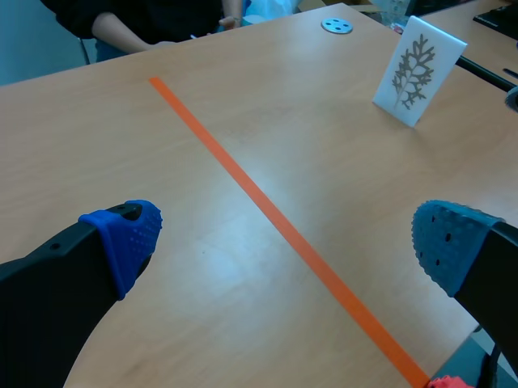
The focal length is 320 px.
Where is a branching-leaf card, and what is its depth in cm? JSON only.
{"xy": [417, 72], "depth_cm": 49.6}
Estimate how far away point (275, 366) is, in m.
0.30
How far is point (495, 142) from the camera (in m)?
0.55
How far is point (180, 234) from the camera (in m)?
0.38
